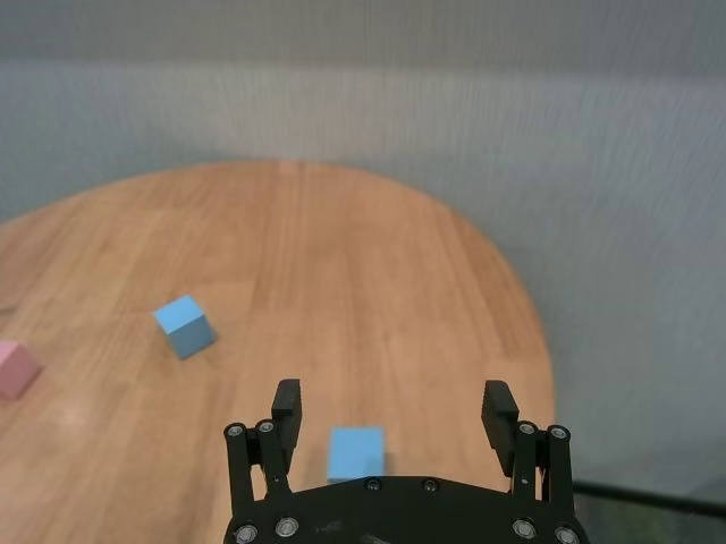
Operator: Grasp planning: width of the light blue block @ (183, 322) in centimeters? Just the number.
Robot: 3.0
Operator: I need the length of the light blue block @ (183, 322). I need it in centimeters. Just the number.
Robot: 4.2
